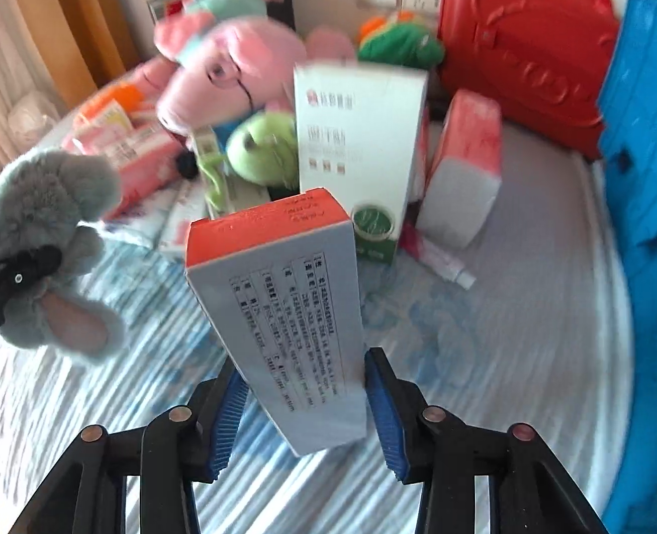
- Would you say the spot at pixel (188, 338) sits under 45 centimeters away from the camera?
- yes
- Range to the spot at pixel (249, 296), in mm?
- 79 millimeters
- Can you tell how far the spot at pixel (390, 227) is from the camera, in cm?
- 20.4 centimeters
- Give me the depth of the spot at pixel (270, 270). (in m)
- 0.077 meters
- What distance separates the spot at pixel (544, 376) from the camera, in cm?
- 18.4 centimeters
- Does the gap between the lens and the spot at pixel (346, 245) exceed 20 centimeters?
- no
